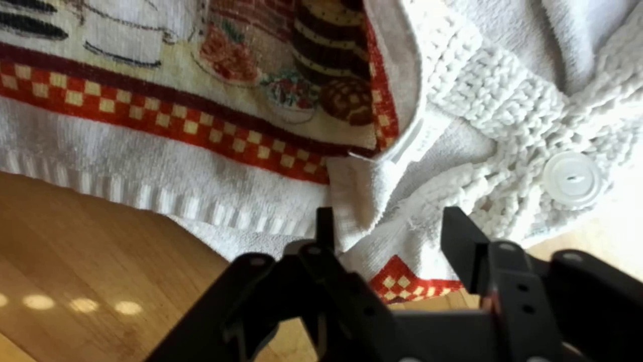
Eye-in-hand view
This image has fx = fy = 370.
From the lens, the white button @ <572, 178> is about 23 cm away.
The surface at <95, 69> appears at a camera distance of 18 cm.
The real-world distance between the surface at <102, 149> and the white button @ <572, 178> is approximately 27 cm.
The depth of the surface at <74, 59> is 18 cm.
